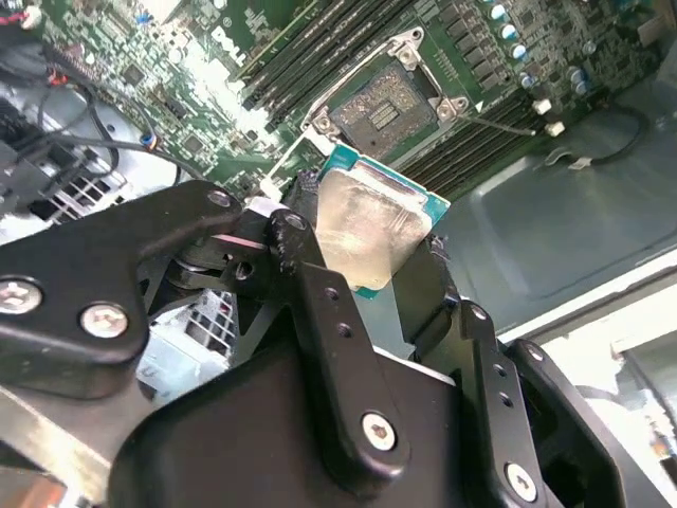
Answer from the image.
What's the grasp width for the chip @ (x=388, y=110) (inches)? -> 2.3 inches
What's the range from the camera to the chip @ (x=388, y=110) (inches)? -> 11.4 inches
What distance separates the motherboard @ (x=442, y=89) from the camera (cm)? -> 28.2 centimeters
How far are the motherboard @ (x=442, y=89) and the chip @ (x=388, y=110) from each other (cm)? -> 3.8 centimeters
